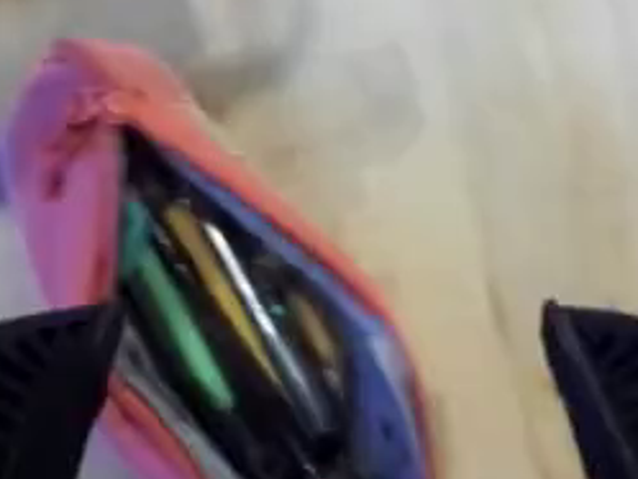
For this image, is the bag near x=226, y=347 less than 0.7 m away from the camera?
Yep.
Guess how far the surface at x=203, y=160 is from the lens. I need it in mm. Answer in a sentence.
In camera coordinates, the surface at x=203, y=160 has a depth of 318 mm.
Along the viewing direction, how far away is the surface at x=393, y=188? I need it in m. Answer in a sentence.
Seen from the camera, the surface at x=393, y=188 lies at a depth of 0.429 m.
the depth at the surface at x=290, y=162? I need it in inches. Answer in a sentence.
The surface at x=290, y=162 lies at roughly 16.5 in from the camera.
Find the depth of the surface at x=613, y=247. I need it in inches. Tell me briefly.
The surface at x=613, y=247 sits 17.8 in from the camera.
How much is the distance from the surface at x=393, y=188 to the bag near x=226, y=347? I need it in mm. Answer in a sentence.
The direct distance between the surface at x=393, y=188 and the bag near x=226, y=347 works out to 112 mm.
